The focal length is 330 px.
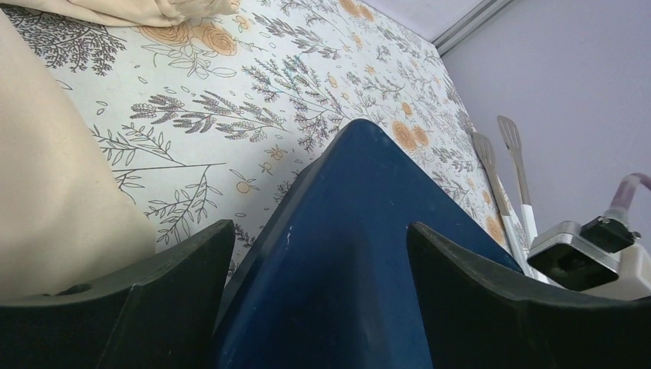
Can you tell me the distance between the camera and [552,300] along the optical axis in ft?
0.212

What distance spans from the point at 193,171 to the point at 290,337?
0.369ft

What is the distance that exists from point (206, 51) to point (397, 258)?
0.629 feet

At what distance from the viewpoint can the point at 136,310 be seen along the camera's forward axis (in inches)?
2.84

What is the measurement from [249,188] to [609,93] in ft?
1.831

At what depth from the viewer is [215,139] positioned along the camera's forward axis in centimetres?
20.7

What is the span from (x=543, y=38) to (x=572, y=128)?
0.527 ft

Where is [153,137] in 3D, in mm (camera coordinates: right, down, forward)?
(-96, -28, 181)

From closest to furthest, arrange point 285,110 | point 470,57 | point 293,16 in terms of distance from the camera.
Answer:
point 285,110, point 293,16, point 470,57

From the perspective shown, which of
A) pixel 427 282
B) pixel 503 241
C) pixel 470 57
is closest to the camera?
pixel 427 282

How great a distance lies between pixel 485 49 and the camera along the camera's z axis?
2.002ft

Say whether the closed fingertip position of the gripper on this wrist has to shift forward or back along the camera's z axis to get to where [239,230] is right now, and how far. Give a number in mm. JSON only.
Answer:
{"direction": "forward", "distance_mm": 42}

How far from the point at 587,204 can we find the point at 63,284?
0.619 m

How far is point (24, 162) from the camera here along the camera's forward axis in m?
0.106

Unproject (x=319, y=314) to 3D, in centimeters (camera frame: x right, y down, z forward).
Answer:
(-0.3, 5.0, 13.2)

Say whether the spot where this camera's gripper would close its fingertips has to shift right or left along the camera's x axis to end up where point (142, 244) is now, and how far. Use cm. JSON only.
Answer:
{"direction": "left", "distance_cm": 7.8}

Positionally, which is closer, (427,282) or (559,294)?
(559,294)

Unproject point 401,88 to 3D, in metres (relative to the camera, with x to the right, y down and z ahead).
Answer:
(0.097, -0.130, 0.427)

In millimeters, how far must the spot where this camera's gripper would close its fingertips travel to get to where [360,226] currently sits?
24

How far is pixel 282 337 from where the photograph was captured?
11.9 centimetres

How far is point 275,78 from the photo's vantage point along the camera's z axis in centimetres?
27.0

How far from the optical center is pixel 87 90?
168 mm

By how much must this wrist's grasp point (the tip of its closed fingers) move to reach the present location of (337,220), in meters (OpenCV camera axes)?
(0.007, -0.004, 0.006)

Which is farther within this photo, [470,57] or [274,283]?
[470,57]

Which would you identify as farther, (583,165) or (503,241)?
(583,165)

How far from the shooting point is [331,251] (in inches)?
5.77

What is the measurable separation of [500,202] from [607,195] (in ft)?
0.542
